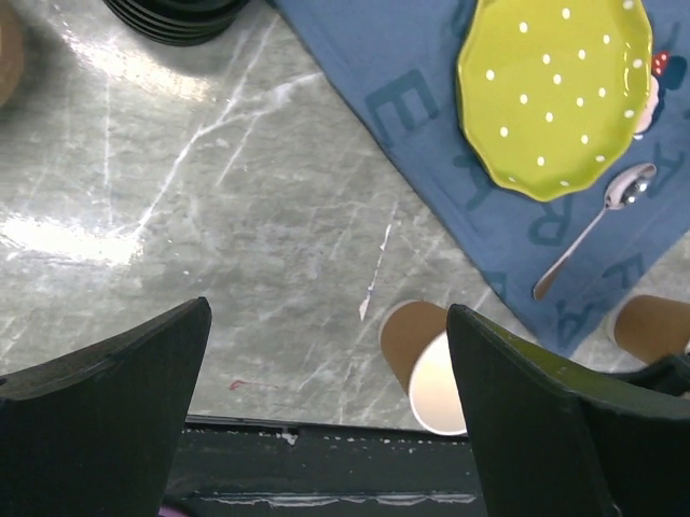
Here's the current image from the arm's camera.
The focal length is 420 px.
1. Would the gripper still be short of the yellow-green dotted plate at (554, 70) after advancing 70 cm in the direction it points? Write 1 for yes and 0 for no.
0
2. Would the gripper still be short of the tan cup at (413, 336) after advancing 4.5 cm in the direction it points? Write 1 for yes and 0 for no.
1
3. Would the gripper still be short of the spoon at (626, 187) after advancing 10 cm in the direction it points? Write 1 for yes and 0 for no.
1
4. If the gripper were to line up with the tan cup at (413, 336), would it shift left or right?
Right
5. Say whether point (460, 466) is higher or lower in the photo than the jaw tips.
Lower
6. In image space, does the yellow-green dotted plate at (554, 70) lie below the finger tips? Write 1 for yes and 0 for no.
0
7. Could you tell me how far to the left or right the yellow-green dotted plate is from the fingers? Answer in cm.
Right by 18.2 cm
